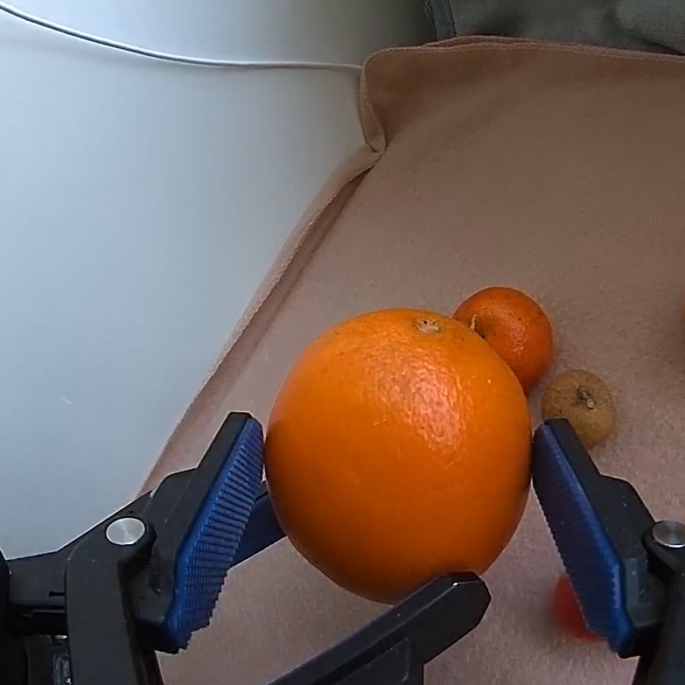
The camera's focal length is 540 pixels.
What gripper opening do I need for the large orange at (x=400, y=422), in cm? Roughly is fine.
Something like 6cm.
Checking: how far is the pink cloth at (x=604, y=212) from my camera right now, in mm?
About 213mm.
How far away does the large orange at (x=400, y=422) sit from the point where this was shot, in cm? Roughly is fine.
I'd say 10cm.
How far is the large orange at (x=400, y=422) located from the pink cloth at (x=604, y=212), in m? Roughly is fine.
Around 0.15m.
